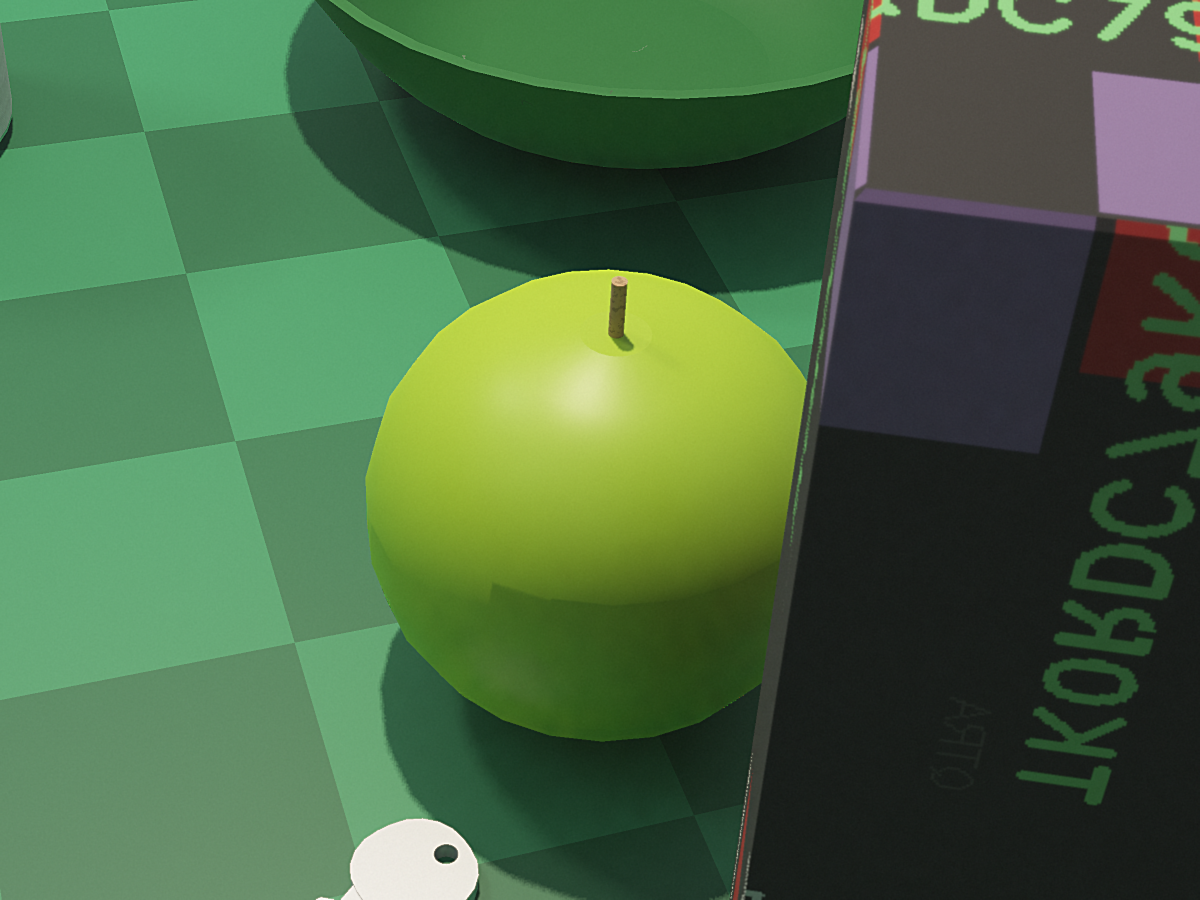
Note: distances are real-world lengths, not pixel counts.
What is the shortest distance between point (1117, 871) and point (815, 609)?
0.157 ft

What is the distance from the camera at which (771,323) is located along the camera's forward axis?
0.46 m

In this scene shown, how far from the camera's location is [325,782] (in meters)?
0.36

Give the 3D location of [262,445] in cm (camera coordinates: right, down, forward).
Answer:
(-6.5, -0.1, 42.1)

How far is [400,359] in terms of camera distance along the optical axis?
0.44 meters

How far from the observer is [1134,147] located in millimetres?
181

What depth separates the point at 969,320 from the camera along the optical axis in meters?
0.18

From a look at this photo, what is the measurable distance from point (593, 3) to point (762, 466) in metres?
0.24

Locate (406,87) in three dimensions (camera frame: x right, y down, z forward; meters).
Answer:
(-0.042, -0.078, 0.469)

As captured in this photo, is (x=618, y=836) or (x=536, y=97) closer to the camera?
(x=618, y=836)

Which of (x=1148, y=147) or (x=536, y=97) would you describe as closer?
(x=1148, y=147)

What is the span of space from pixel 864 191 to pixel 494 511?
15.7 cm

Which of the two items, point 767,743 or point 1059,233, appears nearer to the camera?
point 1059,233

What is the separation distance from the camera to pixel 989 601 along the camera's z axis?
0.20m

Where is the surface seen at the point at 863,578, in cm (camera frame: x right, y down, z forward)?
(2.5, 1.2, 20.3)

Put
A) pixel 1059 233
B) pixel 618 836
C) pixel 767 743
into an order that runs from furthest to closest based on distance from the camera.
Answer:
pixel 618 836, pixel 767 743, pixel 1059 233

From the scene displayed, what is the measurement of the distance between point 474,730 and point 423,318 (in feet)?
0.37

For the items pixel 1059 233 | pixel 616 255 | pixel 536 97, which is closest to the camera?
pixel 1059 233

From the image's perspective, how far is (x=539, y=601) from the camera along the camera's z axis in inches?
12.79

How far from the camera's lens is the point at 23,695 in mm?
370

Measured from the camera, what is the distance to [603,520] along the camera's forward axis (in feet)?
1.05

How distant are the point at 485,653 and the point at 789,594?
125 millimetres
